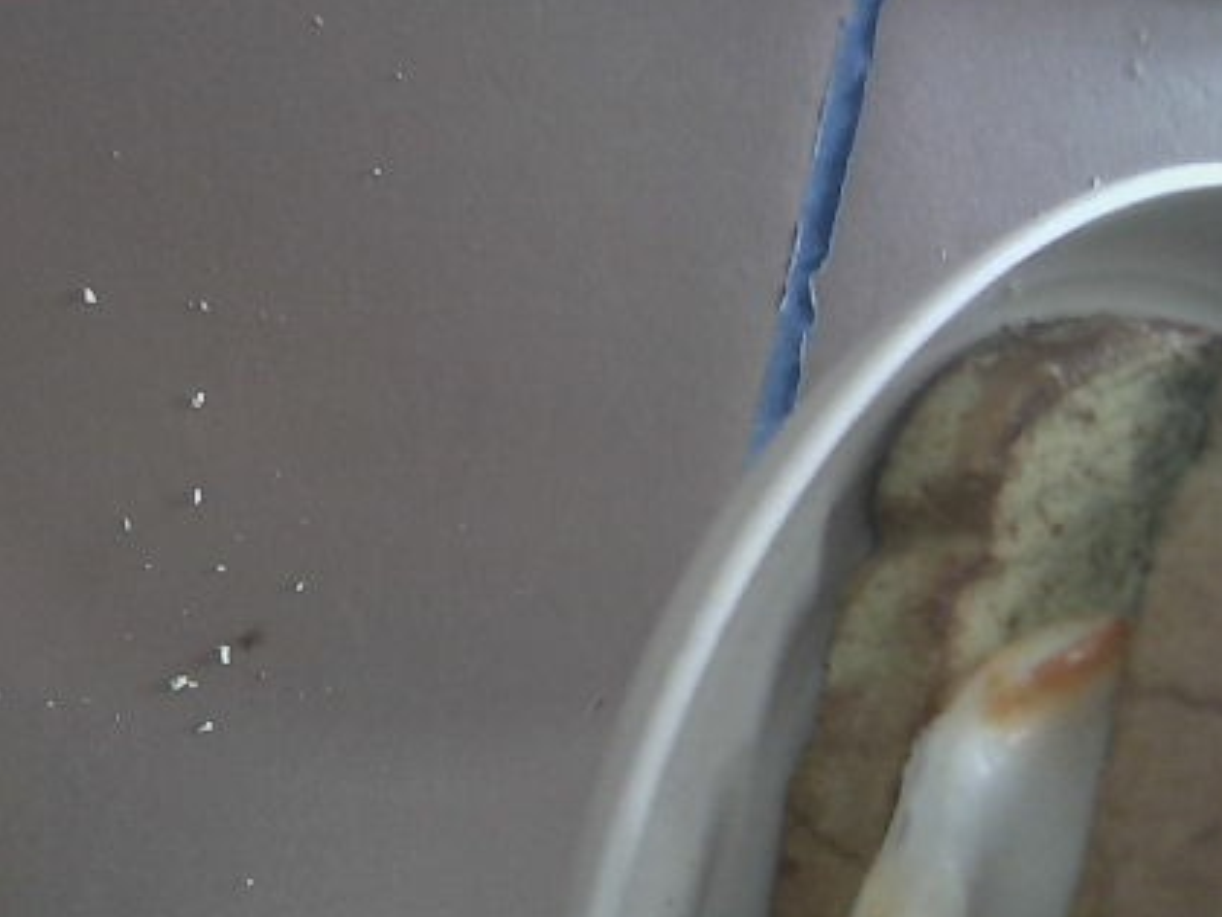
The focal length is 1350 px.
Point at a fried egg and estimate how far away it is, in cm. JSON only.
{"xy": [964, 816], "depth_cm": 16.0}
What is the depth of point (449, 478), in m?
0.279
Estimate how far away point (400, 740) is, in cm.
28.6
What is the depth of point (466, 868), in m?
0.298
